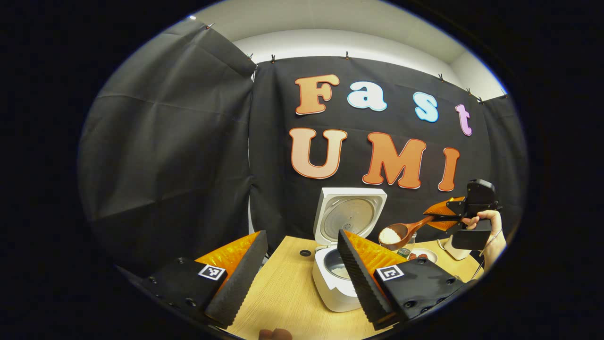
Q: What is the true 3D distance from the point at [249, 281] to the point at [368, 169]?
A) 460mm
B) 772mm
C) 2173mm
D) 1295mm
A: B)
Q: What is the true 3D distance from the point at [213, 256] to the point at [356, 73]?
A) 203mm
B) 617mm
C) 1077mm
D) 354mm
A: C)
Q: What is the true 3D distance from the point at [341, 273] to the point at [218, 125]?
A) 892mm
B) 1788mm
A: A)
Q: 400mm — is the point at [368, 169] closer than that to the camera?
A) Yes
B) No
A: B)
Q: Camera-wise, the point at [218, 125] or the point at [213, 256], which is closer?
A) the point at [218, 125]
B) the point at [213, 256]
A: B)
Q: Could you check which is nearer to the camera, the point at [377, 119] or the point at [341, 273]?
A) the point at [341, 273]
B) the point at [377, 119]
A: A)
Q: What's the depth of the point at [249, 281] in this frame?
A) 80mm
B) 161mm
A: A)
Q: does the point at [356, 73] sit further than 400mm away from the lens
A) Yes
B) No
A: A)
